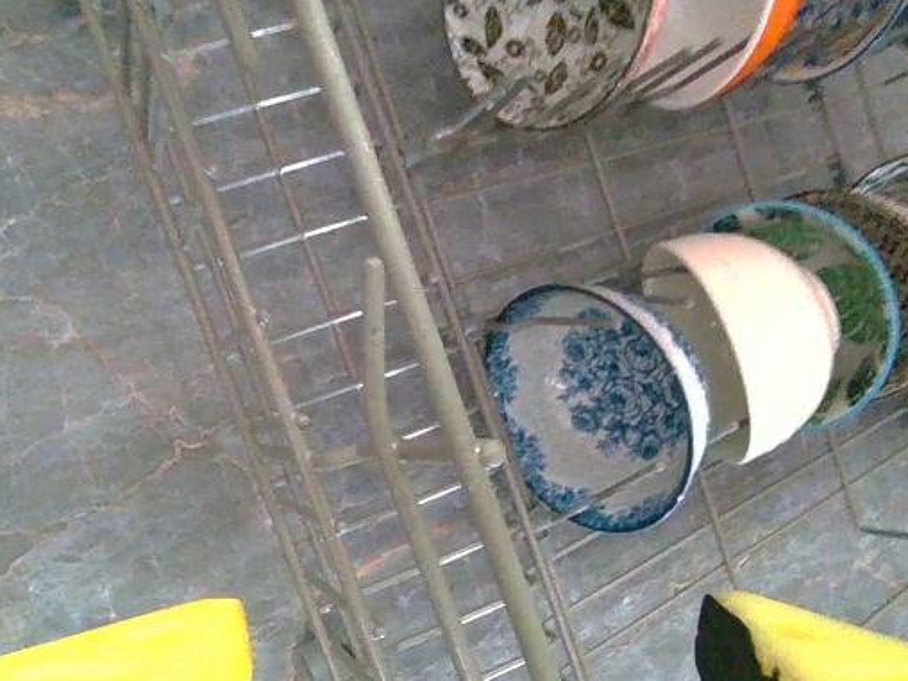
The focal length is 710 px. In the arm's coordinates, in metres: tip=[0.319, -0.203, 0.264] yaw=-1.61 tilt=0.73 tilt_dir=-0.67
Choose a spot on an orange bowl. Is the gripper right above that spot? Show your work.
Orange bowl: at (751, 4)
Spot straight below the gripper: (220, 510)
Error right in the picture ≈ 0.201 m
Error up in the picture ≈ 0.218 m
Picture right, in the arm's axes = (cos(yaw), sin(yaw)) = (cos(-1.61), sin(-1.61)) = (-0.039, -0.999)
Picture up, in the arm's axes = (-sin(yaw), cos(yaw)) = (0.999, -0.039)
Move = error right × picture right + error up × picture up = 0.201 × (-0.039, -0.999) + 0.218 × (0.999, -0.039) = (0.210, -0.209) m
Goal = tip + move = (0.319, -0.203) + (0.210, -0.209) = (0.529, -0.412) m
Distance to move = √(0.210² + (-0.209)²) = 0.296 m
Lined up (within 0.02 m)? 0.296 ≥ 0.02, so no
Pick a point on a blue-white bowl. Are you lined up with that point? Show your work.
Blue-white bowl: at (594, 408)
Spot straight below the gripper: (220, 510)
Error right in the picture ≈ 0.163 m
Error up in the picture ≈ 0.043 m
Picture right, in the arm's axes = (cos(yaw), sin(yaw)) = (cos(-1.61), sin(-1.61)) = (-0.039, -0.999)
Picture up, in the arm's axes = (-sin(yaw), cos(yaw)) = (0.999, -0.039)
Move = error right × picture right + error up × picture up = 0.163 × (-0.039, -0.999) + 0.043 × (0.999, -0.039) = (0.037, -0.165) m
Goal = tip + move = (0.319, -0.203) + (0.037, -0.165) = (0.356, -0.368) m
Distance to move = √(0.037² + (-0.165)²) = 0.169 m
Lined up (within 0.02 m)? 0.169 ≥ 0.02, so no
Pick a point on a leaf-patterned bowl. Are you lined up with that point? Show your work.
Leaf-patterned bowl: at (542, 22)
Spot straight below the gripper: (220, 510)
Error right in the picture ≈ 0.146 m
Error up in the picture ≈ 0.243 m
Picture right, in the arm's axes = (cos(yaw), sin(yaw)) = (cos(-1.61), sin(-1.61)) = (-0.039, -0.999)
Picture up, in the arm's axes = (-sin(yaw), cos(yaw)) = (0.999, -0.039)
Move = error right × picture right + error up × picture up = 0.146 × (-0.039, -0.999) + 0.243 × (0.999, -0.039) = (0.237, -0.155) m
Goal = tip + move = (0.319, -0.203) + (0.237, -0.155) = (0.556, -0.358) m
Distance to move = √(0.237² + (-0.155)²) = 0.283 m
Lined up (within 0.02 m)? 0.283 ≥ 0.02, so no
